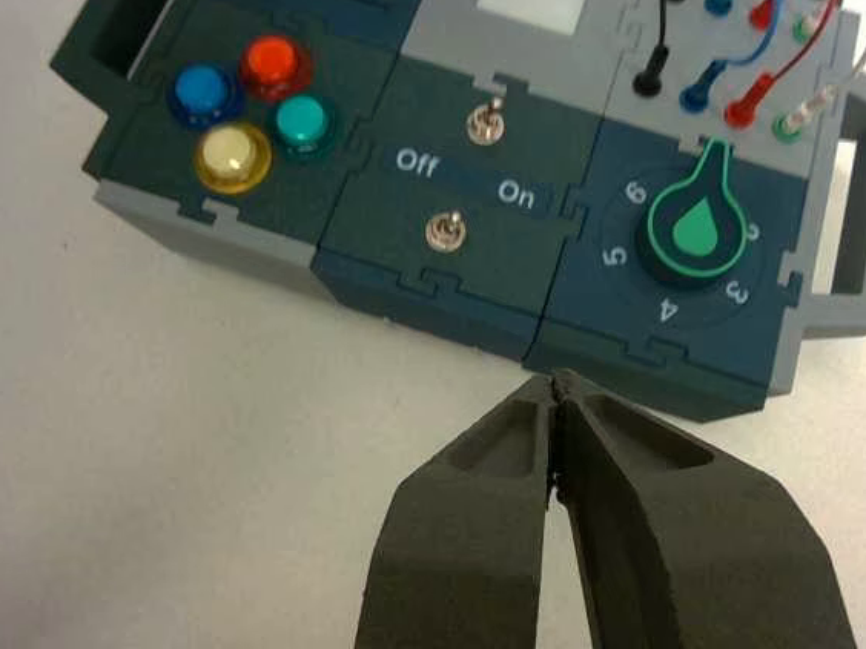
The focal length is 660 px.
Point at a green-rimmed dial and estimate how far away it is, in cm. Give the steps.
Position in the image: (693, 227)
Endpoints: (667, 187), (739, 257)
Apparent size = √((739 - 667)² + (257 - 187)²) = 100 px
Real size ≈ 4.0 cm
Depth = focal length × real size / apparent size = 660 × 4.0 / 100 = 26.4 cm
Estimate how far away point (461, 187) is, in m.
0.287
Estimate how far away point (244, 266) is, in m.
0.320
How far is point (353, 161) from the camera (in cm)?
28.7
